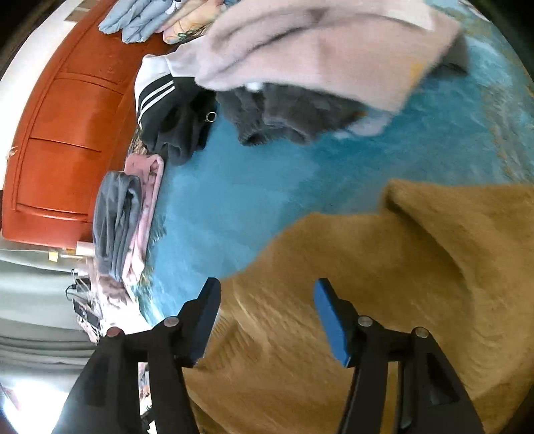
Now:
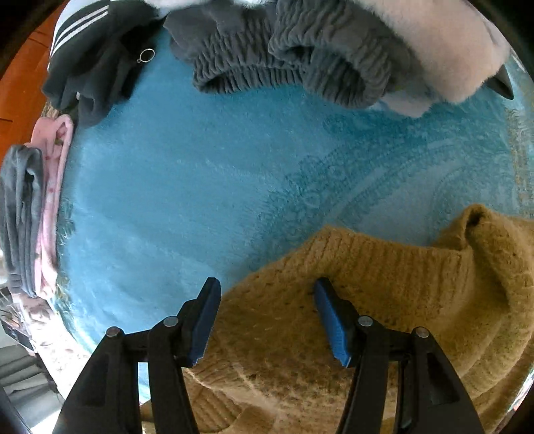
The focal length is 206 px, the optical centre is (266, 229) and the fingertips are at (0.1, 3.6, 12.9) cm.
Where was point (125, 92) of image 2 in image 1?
[201, 143]
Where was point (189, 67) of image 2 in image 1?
[236, 129]
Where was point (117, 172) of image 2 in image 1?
[197, 194]
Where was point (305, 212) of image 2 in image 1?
[302, 211]
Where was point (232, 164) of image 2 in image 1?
[264, 186]
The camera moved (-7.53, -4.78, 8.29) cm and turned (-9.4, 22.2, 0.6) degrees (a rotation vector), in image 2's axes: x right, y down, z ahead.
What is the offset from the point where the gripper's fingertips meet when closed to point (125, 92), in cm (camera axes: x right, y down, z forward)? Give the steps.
Same point in image 1: (201, 143)
Lens distortion: too large to triangulate
Depth by eye ≈ 15.6 cm
Right of the camera ≈ -16.5 cm
Down from the camera ≈ -16.1 cm
From the fingertips = (right, down, depth) - fingertips = (-16.5, -16.1, 15.6) - (0.1, 3.6, 12.9) = (-16.6, -19.7, 2.7) cm
Is that point where the fingertips would close? no
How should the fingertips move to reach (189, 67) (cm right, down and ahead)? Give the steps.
Same point in image 1: (236, 129)
Lens distortion: too large to triangulate
Depth by eye ≈ 15.0 cm
Right of the camera ≈ -7.9 cm
Down from the camera ≈ -16.7 cm
From the fingertips = (right, down, depth) - fingertips = (-7.9, -16.7, 15.0) - (0.1, 3.6, 12.9) = (-8.0, -20.3, 2.1) cm
Is that point where the fingertips would close? no
